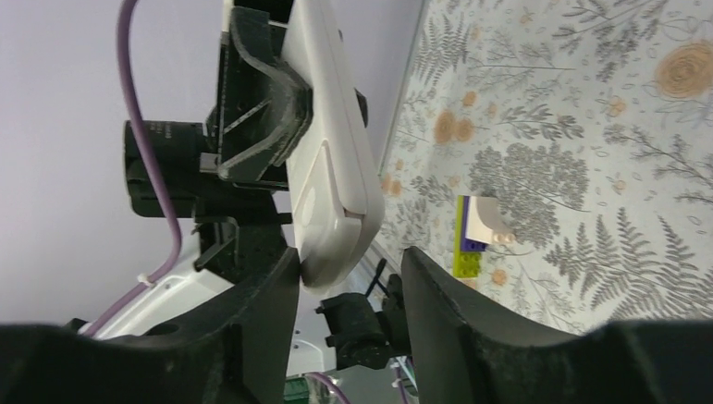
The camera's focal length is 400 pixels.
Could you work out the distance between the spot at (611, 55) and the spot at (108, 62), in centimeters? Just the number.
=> 60.6
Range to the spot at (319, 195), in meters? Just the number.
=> 0.134
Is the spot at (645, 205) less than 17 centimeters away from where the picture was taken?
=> No.
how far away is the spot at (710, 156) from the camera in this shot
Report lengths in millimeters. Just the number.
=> 278
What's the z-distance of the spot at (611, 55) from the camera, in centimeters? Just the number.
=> 34.4
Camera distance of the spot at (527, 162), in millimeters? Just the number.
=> 419
